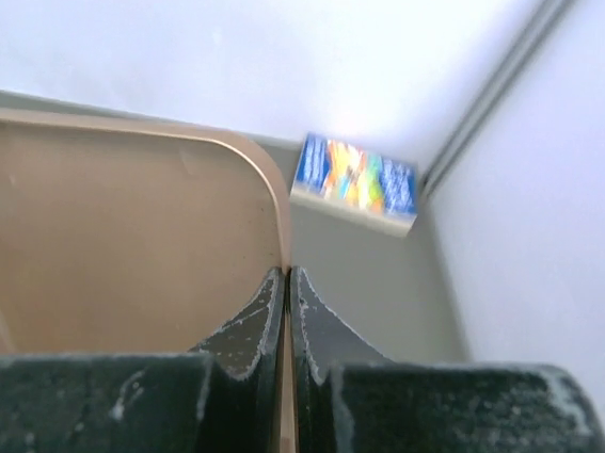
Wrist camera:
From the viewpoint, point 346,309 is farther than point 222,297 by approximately 40.6 cm.
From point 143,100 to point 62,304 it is 56.6 cm.
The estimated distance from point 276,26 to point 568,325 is 52.0 cm.
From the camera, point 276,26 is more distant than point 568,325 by 11.1 cm.
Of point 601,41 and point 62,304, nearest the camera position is point 62,304.
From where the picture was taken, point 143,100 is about 65.6 cm away.
